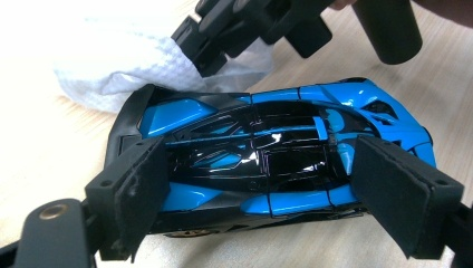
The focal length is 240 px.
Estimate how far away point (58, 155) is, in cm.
13.6
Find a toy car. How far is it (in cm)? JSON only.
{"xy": [261, 146], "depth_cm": 10.0}
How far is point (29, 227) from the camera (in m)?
0.047
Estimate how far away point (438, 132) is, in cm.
14.1
